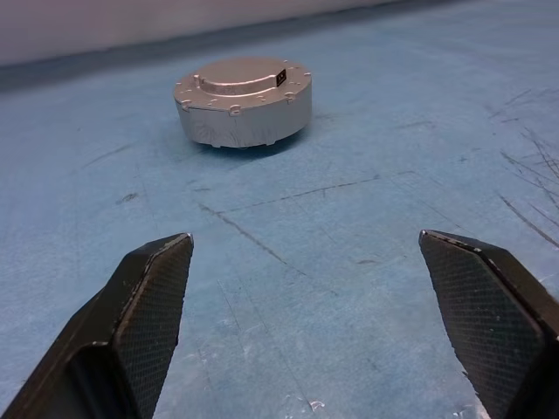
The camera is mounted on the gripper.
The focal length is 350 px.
### Tell me the distance from the viewpoint to the spot at pixel 409,377. (in m)
roughly 0.113 m

### How much distance lies between the spot at pixel 5,126 and the spot at pixel 409,208, point to point, in m?
roughly 0.366 m

### What depth would a depth sensor at the camera report for the spot at pixel 409,208, in m?
roughly 0.179 m

### Which has the larger depth value, the spot at pixel 12,304 or the spot at pixel 5,126?
the spot at pixel 5,126

### nearer the camera? the spot at pixel 363,133 or the spot at pixel 295,259
the spot at pixel 295,259

### Camera-to-spot at pixel 304,226 range, in m?
roughly 0.174 m

